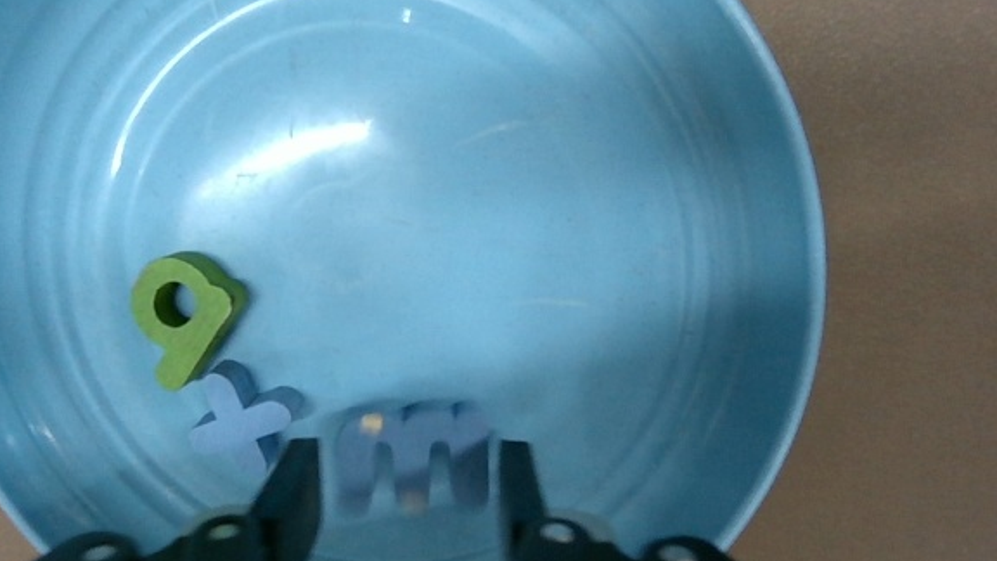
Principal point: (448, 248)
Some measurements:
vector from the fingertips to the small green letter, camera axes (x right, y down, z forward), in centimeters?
-5.3, -4.1, -0.1
